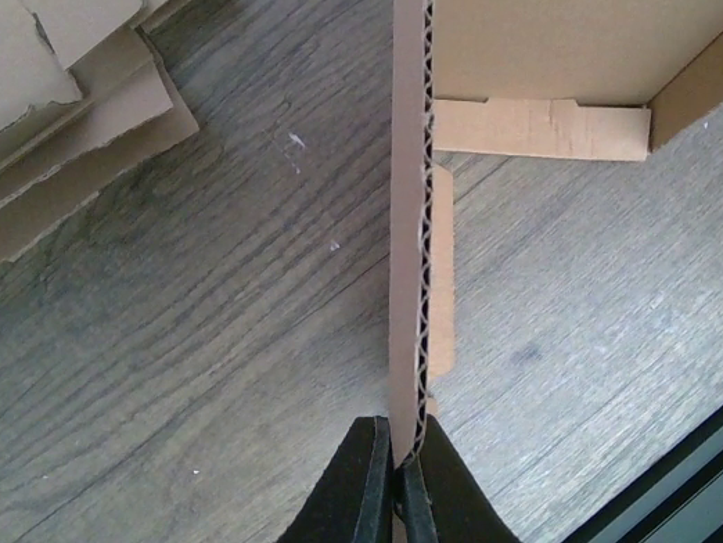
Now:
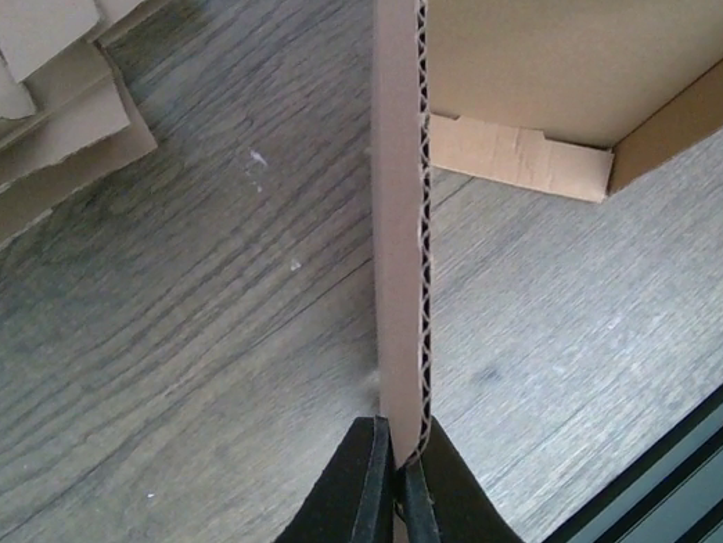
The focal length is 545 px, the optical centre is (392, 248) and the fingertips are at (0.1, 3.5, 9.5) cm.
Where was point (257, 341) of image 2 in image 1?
[297, 321]
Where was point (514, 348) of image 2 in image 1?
[555, 327]
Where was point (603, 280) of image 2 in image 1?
[645, 258]
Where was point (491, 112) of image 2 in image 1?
[521, 89]
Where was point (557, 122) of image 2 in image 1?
[589, 87]
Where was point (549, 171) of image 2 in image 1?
[587, 138]
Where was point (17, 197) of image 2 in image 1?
[66, 180]
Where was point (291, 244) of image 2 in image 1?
[330, 224]
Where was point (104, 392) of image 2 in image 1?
[150, 371]
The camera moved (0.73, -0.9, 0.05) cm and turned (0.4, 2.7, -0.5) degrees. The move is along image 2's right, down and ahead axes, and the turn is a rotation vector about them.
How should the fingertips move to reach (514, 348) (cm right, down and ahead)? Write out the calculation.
In image 1: (555, 327)
Lens distortion: small
With the camera's turn undone = (555, 327) rotated by (-0.4, -2.7, 0.5) degrees = (527, 331)
Shift in y = 331 - 348 = -17 px
Pixels from centre = 331 - 248 = 83 px
Depth = (focal length * move down - pixels from centre * move ahead) / shift = (545 * (-0.9) - 83 * 0.05) / (-17) = (-490.5 - 4.15) / (-17) = -494.65 / (-17) = 29.1 cm
Right of the camera = (x - centre x) * depth / focal length = (514 - 392) * 29.1 / 545 = 6.5 cm
Down from the camera = (y - centre y) * depth / focal length = (348 - 248) * 29.1 / 545 = 5.3 cm
From the fingertips = (right, down, depth) - fingertips = (6.5, 5.3, 29.1) - (0.1, 3.5, 9.5) = (6.4, 1.8, 19.6) cm
Between the fingers? no
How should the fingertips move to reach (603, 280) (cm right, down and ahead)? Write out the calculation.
In image 1: (645, 258)
Lens distortion: small
With the camera's turn undone = (645, 258) rotated by (-0.4, -2.7, 0.5) degrees = (614, 264)
Shift in y = 264 - 280 = -16 px
Pixels from centre = 264 - 248 = 16 px
Depth = (focal length * move down - pixels from centre * move ahead) / shift = (545 * (-0.9) - 16 * 0.05) / (-16) = (-490.5 - 0.8) / (-16) = -491.3 / (-16) = 30.7 cm
Right of the camera = (x - centre x) * depth / focal length = (603 - 392) * 30.7 / 545 = 11.9 cm
Down from the camera = (y - centre y) * depth / focal length = (280 - 248) * 30.7 / 545 = 1.8 cm
From the fingertips = (right, down, depth) - fingertips = (11.9, 1.8, 30.7) - (0.1, 3.5, 9.5) = (11.8, -1.7, 21.2) cm
Between the fingers? no
